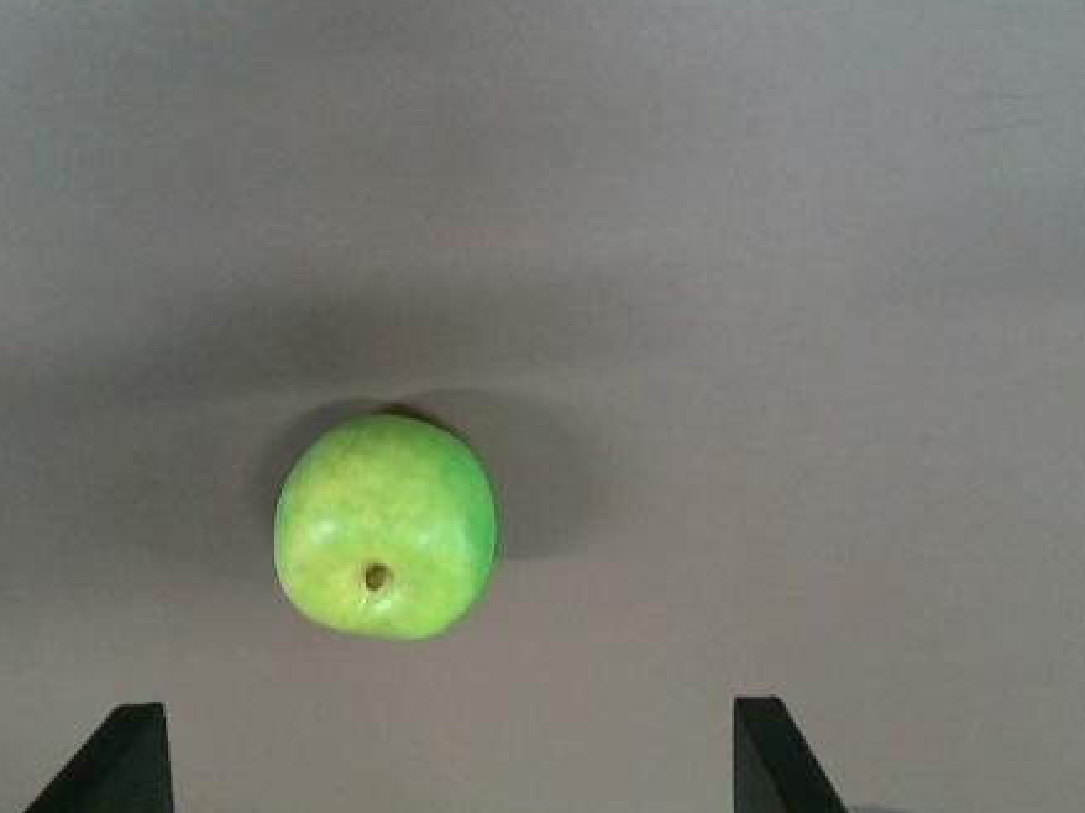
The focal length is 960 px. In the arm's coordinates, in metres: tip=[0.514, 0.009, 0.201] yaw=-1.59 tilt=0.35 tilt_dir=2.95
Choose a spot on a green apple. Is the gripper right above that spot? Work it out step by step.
Green apple: at (386, 525)
Going straight down, the gripper lands at: (512, 283)
Gap right in the picture ≈ -0.040 m
Gap up in the picture ≈ -0.062 m
Picture right, in the arm's axes = (cos(yaw), sin(yaw)) = (cos(-1.59), sin(-1.59)) = (-0.019, -1.000)
Picture up, in the arm's axes = (-sin(yaw), cos(yaw)) = (1.000, -0.019)
Move = gap right × picture right + gap up × picture up = -0.040 × (-0.019, -1.000) + (-0.062) × (1.000, -0.019) = (-0.061, 0.041) m
New position = tip + move = (0.514, 0.009) + (-0.061, 0.041) = (0.453, 0.050) m
Distance to move = √((-0.061)² + 0.041²) = 0.073 m
Lined up (within 0.02 m)? 0.073 ≥ 0.02, so no
